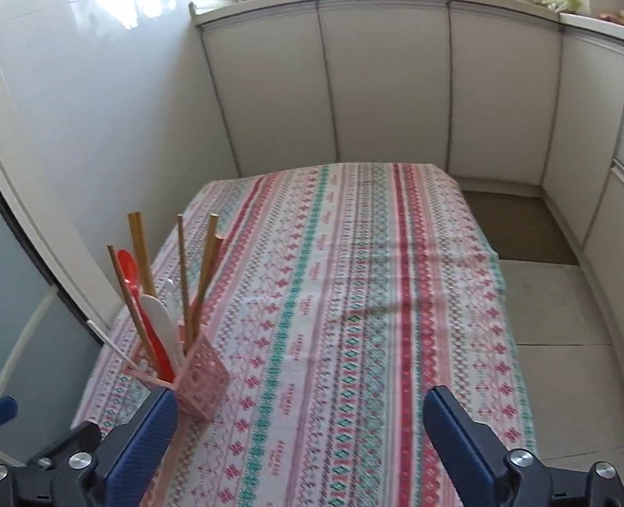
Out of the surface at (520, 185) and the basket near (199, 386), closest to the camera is the basket near (199, 386).
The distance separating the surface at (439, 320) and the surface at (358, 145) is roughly 34.7 in.
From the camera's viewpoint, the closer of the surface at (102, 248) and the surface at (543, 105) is the surface at (102, 248).
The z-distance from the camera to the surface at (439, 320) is 16.0 in.
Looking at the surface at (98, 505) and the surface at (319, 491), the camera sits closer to the surface at (98, 505).
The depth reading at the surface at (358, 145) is 45.3 in.
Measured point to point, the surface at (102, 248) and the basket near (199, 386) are 18.5 in apart.
